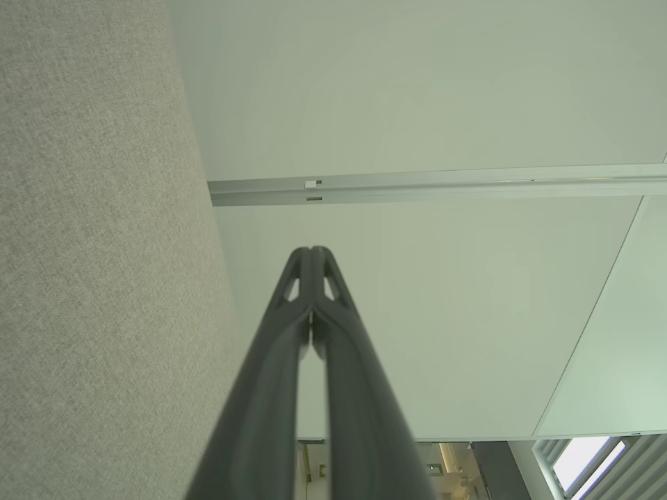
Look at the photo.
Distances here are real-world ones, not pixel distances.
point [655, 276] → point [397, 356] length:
64.0 centimetres
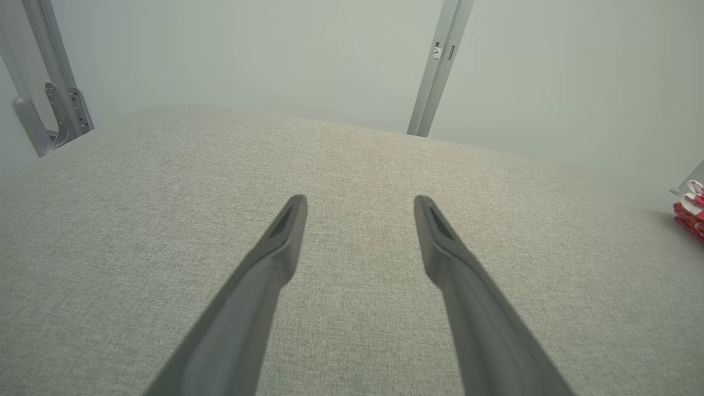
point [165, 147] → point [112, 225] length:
13.5 centimetres
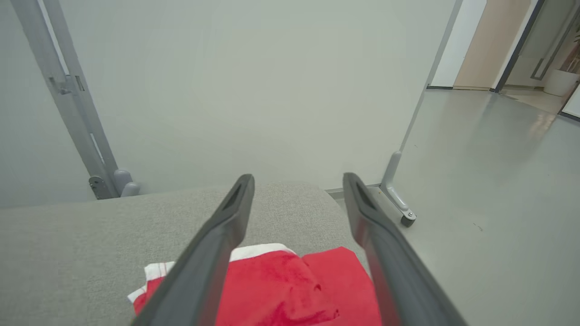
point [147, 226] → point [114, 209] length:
8.0 centimetres
